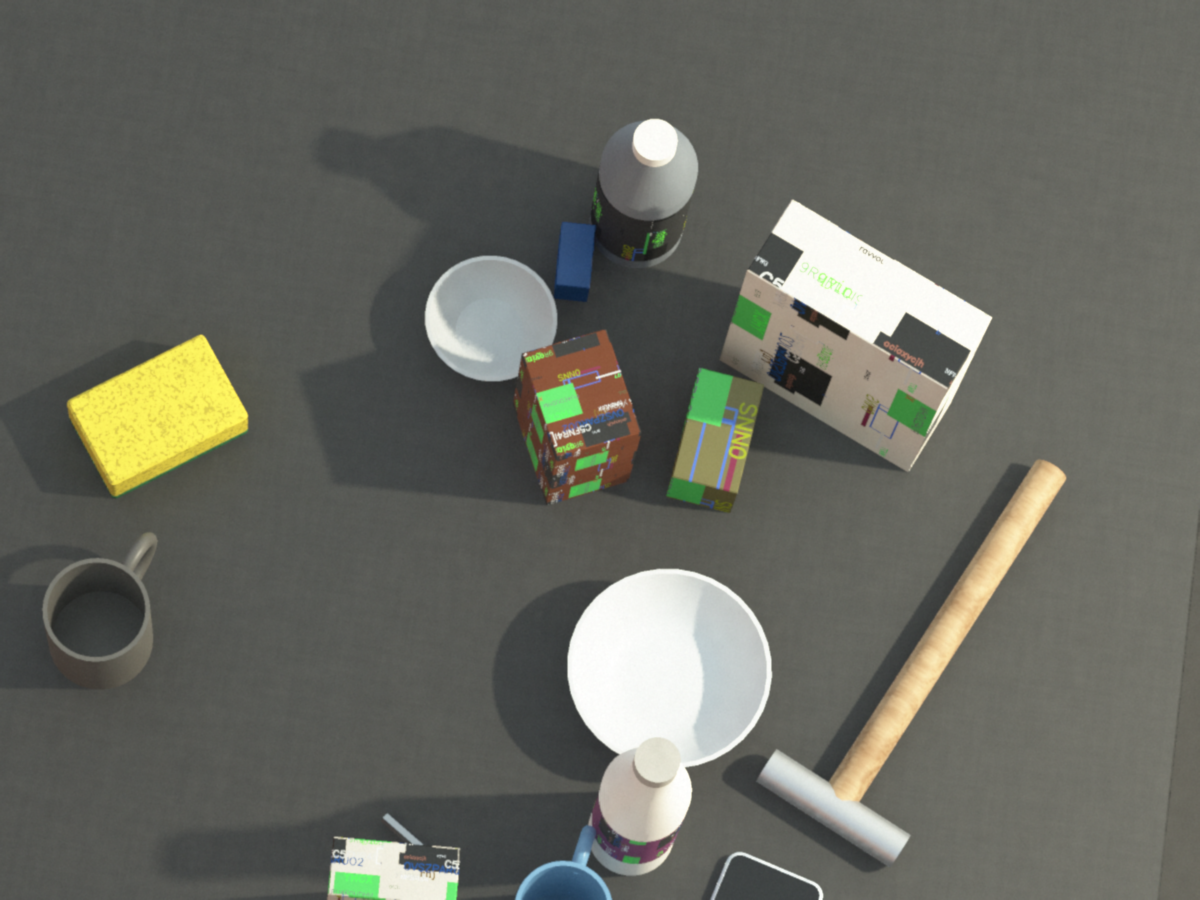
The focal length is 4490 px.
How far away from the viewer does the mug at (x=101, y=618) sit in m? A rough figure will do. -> About 3.1 m
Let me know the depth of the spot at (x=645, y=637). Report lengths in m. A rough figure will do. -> About 3.1 m
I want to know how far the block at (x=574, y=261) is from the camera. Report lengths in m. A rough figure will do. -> About 3.2 m
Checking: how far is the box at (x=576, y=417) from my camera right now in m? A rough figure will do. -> About 3.1 m
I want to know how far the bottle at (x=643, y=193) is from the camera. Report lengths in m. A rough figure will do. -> About 3.1 m
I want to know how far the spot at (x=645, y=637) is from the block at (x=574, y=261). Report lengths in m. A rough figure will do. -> About 0.3 m
